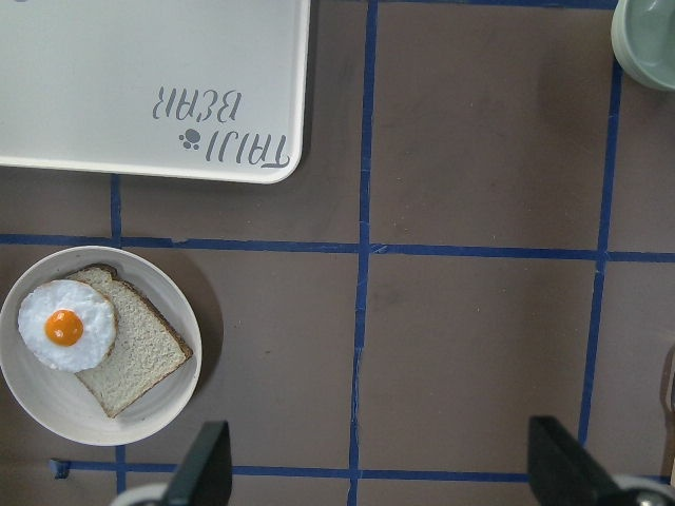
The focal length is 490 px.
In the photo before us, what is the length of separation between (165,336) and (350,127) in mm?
272

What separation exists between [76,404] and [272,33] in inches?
16.49

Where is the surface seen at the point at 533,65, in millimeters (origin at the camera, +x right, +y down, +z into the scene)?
(181, -176, 466)

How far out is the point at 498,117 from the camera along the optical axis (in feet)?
1.547

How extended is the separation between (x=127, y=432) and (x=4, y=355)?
139 millimetres

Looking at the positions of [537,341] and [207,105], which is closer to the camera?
[207,105]

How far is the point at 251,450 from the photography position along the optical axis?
51.1 cm

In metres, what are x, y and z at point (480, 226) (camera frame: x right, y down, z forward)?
(0.136, -0.024, 0.484)

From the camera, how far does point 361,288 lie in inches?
19.35

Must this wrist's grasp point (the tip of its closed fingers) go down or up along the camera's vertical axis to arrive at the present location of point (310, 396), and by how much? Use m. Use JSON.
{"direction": "down", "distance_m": 0.092}

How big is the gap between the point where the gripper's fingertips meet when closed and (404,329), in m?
0.342

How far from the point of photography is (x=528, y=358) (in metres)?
0.501

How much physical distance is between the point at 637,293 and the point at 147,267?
48.7 centimetres

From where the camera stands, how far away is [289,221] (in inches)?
19.01

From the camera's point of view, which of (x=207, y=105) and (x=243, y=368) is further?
(x=243, y=368)

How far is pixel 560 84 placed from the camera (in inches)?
18.43

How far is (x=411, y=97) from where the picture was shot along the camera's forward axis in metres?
0.469

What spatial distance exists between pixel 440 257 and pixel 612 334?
0.642 feet

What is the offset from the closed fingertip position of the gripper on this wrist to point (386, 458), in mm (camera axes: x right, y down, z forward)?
(34, 160, 354)

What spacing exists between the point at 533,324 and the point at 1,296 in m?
0.540

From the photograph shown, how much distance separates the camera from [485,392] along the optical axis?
505mm

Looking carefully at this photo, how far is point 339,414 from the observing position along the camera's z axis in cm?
50.7

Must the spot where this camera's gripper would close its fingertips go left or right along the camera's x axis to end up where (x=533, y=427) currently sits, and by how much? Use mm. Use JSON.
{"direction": "right", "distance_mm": 45}

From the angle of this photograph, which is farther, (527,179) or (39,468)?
(39,468)

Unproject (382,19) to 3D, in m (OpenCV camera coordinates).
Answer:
(0.036, -0.218, 0.460)
